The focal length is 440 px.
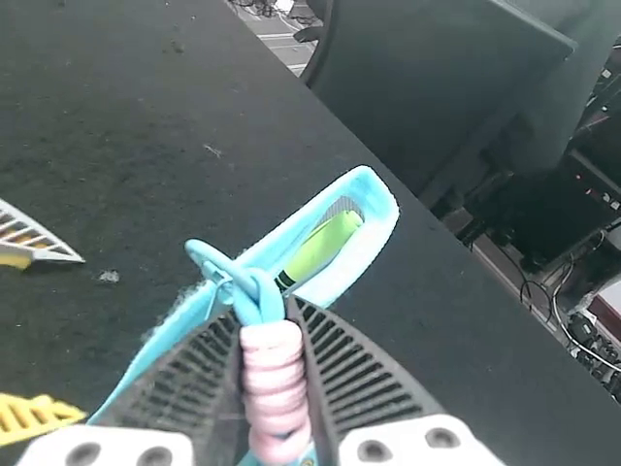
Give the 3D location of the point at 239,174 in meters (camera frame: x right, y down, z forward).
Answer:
(-0.078, -0.058, 0.428)

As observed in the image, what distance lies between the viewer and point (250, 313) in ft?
0.381

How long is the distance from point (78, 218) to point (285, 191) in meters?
0.183

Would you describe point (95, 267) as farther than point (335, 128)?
No

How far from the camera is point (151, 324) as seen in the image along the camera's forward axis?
0.322m

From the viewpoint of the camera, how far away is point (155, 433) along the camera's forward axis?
0.076m

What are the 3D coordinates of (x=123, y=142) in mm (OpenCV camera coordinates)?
(-180, -84, 407)

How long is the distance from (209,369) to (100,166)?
13.59 inches

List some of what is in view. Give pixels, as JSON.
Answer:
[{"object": "green pen", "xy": [320, 248]}, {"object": "pouch", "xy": [335, 263]}]

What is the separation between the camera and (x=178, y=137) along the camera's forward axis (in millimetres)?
430

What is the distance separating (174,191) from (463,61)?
40.7 centimetres

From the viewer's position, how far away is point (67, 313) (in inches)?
12.14

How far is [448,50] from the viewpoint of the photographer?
0.572 meters

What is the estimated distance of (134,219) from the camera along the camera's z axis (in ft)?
1.197

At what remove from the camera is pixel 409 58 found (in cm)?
60.3

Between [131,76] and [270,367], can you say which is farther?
[131,76]

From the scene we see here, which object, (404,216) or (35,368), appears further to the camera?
(404,216)

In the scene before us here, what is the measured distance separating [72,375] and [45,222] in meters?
0.124
